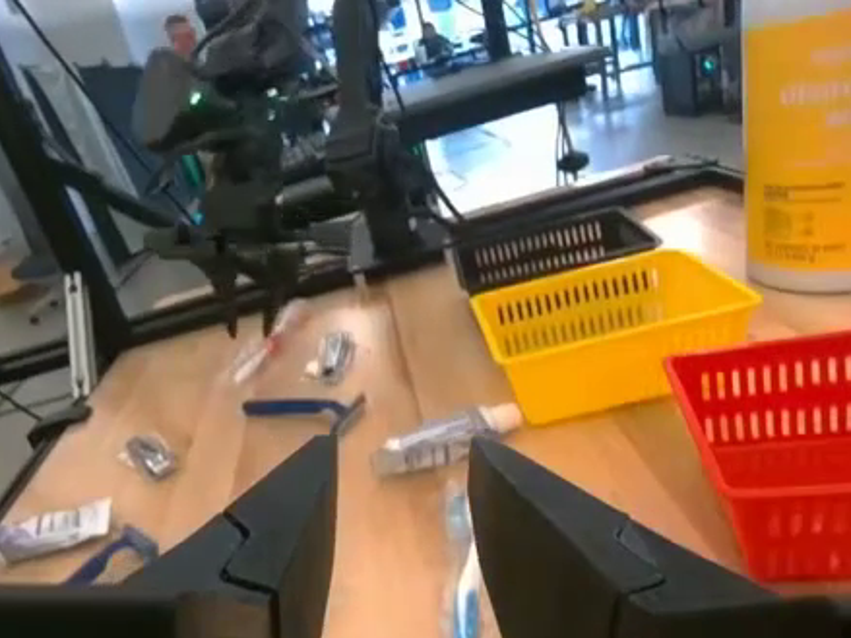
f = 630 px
Carrying the red basket at (832, 417) to the small white tube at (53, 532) means a horizontal move to the left in the frame.
Judged by distance to the camera, the red basket at (832, 417) versus the small yellow plastic basket at (557, 326) is closer.
The way the small white tube must go, vertically in the frame, to land at the red basket at (832, 417) is up.
Direction to move the gripper sideways, toward the small yellow plastic basket at (557, 326): right.
